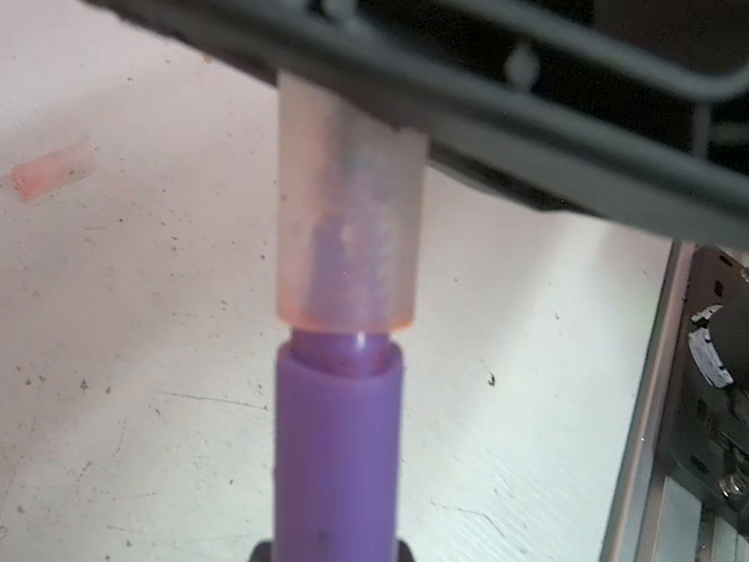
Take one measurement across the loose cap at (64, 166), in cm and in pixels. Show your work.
Physical span ≈ 4.0 cm
Edges: (14, 187), (93, 155)
Apparent span = √((93 − 14)² + (187 − 155)²) = 85 px
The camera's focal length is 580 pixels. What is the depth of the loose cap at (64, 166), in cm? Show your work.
Distance from the camera = focal length × physical span ÷ apparent span = 580 × 4.0 ÷ 85 = 27.3 cm
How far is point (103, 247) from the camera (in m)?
0.274
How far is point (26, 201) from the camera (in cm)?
27.3
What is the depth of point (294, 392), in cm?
6.1
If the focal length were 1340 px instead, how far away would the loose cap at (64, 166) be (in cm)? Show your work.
Distance from the camera = focal length × physical span ÷ apparent span = 1340 × 4.0 ÷ 85 = 63.1 cm
